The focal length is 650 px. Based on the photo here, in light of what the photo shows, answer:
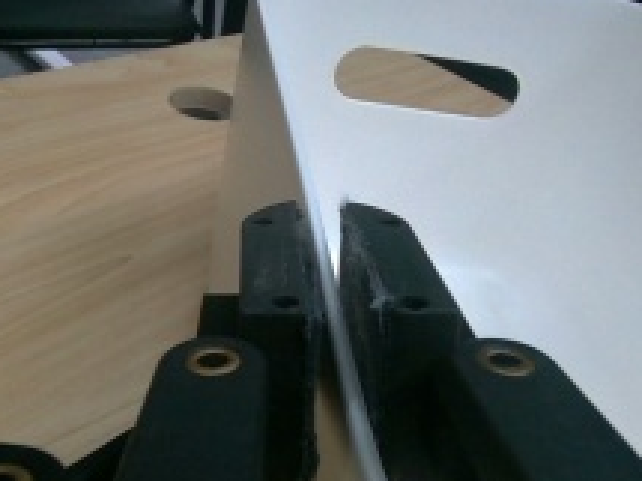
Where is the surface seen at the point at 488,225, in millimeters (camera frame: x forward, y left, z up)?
(315, -78, 7)

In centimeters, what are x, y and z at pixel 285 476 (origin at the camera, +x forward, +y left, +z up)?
(8.1, 0.5, -2.9)

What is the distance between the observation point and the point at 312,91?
27.0cm

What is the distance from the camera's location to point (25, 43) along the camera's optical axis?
2.932 feet

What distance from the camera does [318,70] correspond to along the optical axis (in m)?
0.267

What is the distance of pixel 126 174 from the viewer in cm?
35.5

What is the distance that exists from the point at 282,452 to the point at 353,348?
0.64 inches

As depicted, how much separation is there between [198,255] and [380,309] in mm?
248

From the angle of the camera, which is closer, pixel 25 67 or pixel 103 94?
pixel 103 94

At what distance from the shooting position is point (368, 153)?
29.0 centimetres

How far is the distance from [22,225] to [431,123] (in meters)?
0.198

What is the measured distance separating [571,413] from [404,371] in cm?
1.9

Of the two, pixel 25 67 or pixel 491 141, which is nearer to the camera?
pixel 491 141

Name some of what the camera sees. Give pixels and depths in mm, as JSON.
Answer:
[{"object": "tub", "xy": [586, 222], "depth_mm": 302}]

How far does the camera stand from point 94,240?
305 millimetres

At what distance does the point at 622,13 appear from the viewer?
0.287 m

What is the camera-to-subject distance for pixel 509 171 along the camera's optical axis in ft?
1.008

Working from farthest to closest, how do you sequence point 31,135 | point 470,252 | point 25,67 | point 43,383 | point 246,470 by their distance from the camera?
point 25,67 > point 31,135 > point 470,252 > point 43,383 > point 246,470
